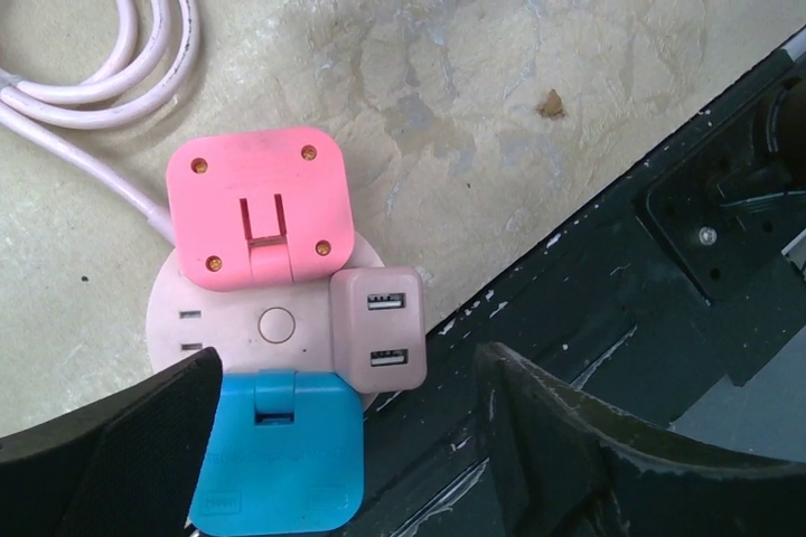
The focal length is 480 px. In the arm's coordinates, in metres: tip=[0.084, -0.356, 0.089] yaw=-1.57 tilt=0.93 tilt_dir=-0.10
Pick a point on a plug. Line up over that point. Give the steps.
Plug: pixel (377, 313)
Spot straight below the gripper: (353, 350)
Error right in the picture ~ 0.007 m
Error up in the picture ~ 0.012 m
Picture right, in the arm's axes = (cos(yaw), sin(yaw)) = (cos(-1.57), sin(-1.57)) = (0.001, -1.000)
Picture up, in the arm's axes = (-sin(yaw), cos(yaw)) = (1.000, 0.001)
Move = error right * picture right + error up * picture up = 0.007 * (0.001, -1.000) + 0.012 * (1.000, 0.001) = (0.012, -0.007) m
Goal = tip + move = (0.084, -0.356) + (0.012, -0.007) = (0.096, -0.363) m
Distance to move = sqrt(0.012**2 + (-0.007)**2) = 0.014 m
Lined up already (within 0.02 m)? 0.014 < 0.02, so yes
